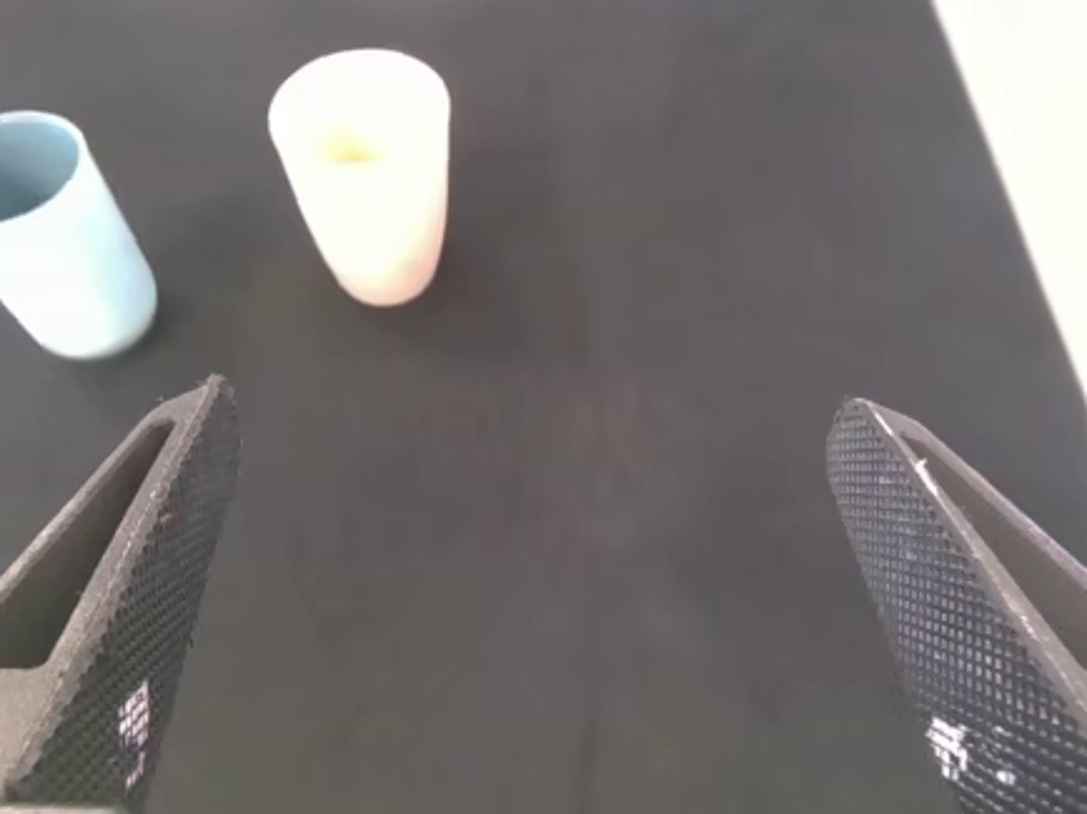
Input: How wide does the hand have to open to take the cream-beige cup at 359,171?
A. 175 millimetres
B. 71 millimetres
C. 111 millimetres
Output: B. 71 millimetres
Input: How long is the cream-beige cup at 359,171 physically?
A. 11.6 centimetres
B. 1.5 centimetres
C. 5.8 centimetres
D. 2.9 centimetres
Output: A. 11.6 centimetres
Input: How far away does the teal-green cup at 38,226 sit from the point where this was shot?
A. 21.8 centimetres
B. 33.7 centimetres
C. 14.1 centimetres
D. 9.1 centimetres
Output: B. 33.7 centimetres
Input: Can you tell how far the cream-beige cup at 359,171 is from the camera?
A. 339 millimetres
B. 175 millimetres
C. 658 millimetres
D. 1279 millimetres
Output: A. 339 millimetres
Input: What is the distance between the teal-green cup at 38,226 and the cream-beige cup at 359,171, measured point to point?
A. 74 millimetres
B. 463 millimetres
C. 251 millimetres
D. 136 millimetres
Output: D. 136 millimetres
